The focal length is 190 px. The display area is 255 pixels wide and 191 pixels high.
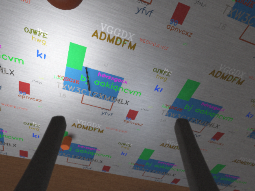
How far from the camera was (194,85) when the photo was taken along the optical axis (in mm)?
459

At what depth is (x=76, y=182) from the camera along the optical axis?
88.71 inches

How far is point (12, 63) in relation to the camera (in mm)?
429

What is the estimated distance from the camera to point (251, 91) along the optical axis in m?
0.469

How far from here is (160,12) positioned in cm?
36.1

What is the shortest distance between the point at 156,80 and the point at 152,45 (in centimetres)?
8.7

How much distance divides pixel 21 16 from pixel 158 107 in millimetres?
359

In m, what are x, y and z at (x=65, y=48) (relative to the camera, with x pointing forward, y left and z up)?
(0.406, 0.130, 0.098)

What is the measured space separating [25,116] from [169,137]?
1.343 feet

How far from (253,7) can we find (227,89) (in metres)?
0.186

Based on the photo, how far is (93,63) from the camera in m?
0.428

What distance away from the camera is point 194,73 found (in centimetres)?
44.0

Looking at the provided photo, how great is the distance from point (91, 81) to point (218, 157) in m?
0.491

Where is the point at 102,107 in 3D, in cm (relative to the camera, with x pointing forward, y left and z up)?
(50.5, 6.6, -3.2)

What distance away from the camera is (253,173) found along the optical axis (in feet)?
2.281

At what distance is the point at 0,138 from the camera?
580mm

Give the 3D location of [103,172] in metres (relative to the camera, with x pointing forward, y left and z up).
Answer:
(2.126, 0.260, -0.856)

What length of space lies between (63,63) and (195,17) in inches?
11.22
